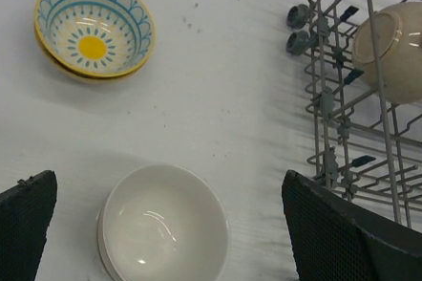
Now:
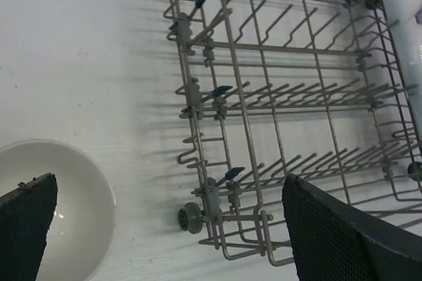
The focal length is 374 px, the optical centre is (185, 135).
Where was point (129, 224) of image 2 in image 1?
out of view
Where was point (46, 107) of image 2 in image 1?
[185, 149]
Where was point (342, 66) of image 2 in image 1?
out of view
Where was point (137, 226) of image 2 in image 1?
out of view
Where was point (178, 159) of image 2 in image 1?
hidden
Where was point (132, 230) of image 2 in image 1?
out of view
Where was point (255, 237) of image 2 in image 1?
out of view
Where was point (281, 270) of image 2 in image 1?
out of view
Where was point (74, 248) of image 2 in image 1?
out of view
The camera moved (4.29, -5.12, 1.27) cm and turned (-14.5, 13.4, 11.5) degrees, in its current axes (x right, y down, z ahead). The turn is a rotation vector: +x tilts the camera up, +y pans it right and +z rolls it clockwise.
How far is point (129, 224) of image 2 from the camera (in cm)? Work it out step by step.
Match in image 1: out of view, so can't triangulate
Depth by eye ≈ 41.8 cm
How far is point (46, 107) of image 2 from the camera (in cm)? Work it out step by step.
Match in image 1: (185, 149)
Lens distortion: small
Without the rotation = (185, 149) rotated by (14.5, -13.4, -11.5) degrees = (88, 61)
Shift in y = 61 − 107 = -46 px
Pixels from centre = 61 − 135 = -74 px
Depth = (focal length × move down − pixels from centre × move ahead) / shift = (374 × (-5.12) − (-74) × 1.27) / (-46) = (-1914.88 − (-93.98)) / (-46) = -1820.9 / (-46) = 39.6 cm
